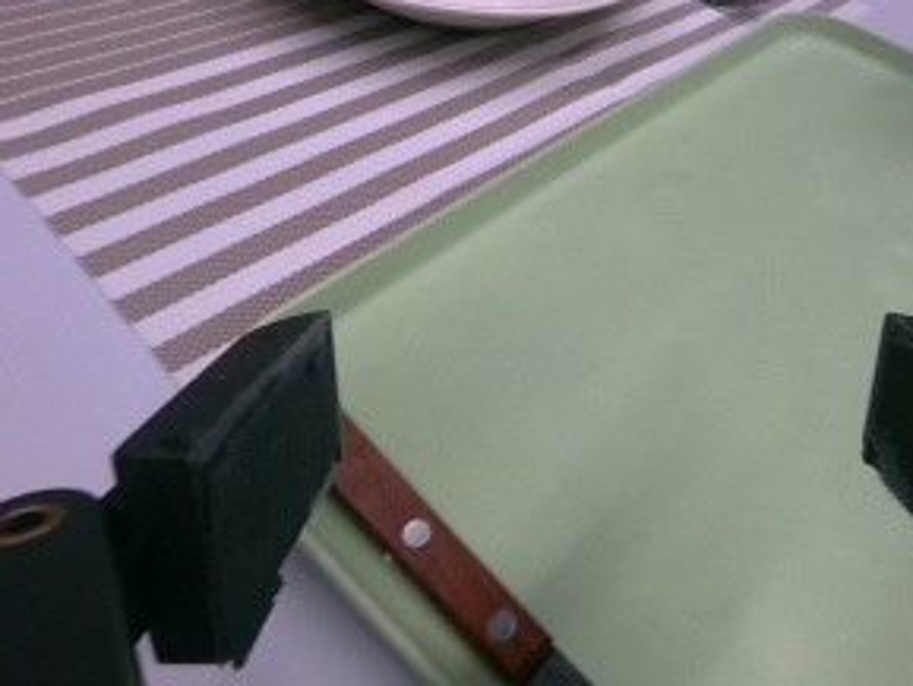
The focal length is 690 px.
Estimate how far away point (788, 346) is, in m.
0.221
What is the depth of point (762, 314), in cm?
22.9
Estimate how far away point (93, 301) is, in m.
0.197
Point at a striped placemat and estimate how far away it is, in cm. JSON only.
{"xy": [229, 124], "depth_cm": 25.9}
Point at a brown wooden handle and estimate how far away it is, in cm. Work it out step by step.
Pixel: (503, 630)
Edge pixels: (408, 570), (450, 532)
Size in the image = √((450 − 408)² + (570 − 532)²) = 57 px
True size ≈ 1.2 cm
Depth = focal length × true size ÷ size in the image = 690 × 1.2 ÷ 57 = 14.5 cm
